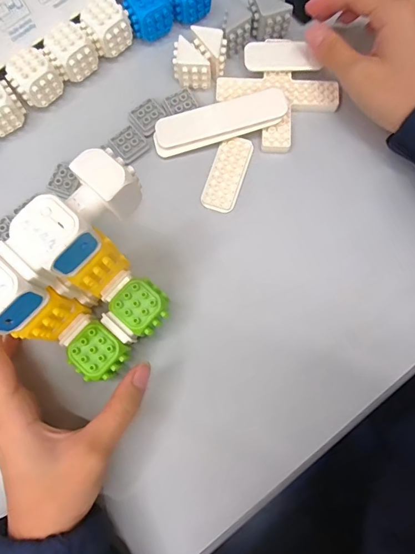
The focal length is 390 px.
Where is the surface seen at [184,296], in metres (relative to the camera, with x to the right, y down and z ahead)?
(-0.018, 0.015, 0.307)

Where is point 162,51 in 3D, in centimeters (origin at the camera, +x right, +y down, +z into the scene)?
(-4.1, -20.3, 35.0)

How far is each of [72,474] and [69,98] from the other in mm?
298

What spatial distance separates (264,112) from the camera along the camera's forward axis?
315 millimetres

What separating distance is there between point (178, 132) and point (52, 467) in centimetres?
25.8

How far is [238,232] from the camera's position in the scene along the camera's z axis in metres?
0.320

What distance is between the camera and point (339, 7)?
29.4 cm

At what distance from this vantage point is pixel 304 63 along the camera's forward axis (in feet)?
1.071

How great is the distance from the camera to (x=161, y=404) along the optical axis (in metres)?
0.284

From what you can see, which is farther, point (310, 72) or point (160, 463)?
point (310, 72)

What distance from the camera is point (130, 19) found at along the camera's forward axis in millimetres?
327

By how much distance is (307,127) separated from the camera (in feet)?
1.077

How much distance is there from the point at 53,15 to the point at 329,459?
1.408 ft

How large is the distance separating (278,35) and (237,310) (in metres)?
0.245

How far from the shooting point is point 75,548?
22.4 cm

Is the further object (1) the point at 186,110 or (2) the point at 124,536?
(1) the point at 186,110

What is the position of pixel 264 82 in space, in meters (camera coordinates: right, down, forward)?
(0.048, -0.166, 0.329)

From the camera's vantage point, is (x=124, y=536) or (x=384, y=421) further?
(x=384, y=421)

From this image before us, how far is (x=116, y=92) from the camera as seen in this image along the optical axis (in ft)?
1.131

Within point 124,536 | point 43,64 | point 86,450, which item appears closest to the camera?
point 86,450

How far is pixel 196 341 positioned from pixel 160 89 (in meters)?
0.225

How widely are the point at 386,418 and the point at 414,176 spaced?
8.13 inches

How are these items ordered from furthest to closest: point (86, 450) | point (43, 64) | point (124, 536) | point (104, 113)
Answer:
1. point (104, 113)
2. point (43, 64)
3. point (124, 536)
4. point (86, 450)
